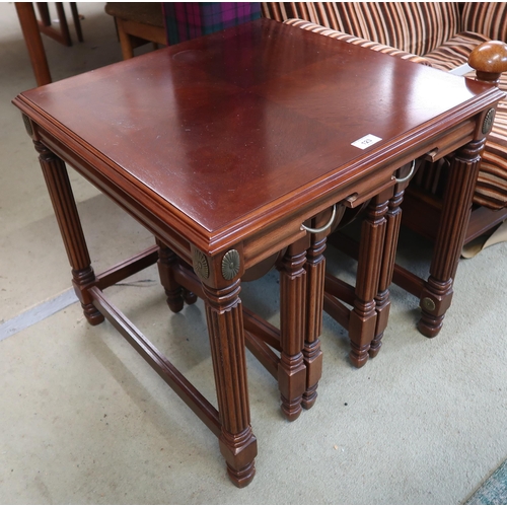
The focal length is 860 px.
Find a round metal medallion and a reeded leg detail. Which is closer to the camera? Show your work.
Round metal medallion: at (230, 265), depth ≈ 122.7 cm
Reeded leg detail: at (231, 381), depth ≈ 139.1 cm
Comparison: 122.7 < 139.1
Answer: round metal medallion
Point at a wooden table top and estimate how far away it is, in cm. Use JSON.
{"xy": [245, 121], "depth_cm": 142.4}
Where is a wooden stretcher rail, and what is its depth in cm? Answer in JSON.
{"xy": [158, 362], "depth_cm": 163.2}
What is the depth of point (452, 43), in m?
2.375
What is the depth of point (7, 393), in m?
1.723
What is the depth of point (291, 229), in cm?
129.3
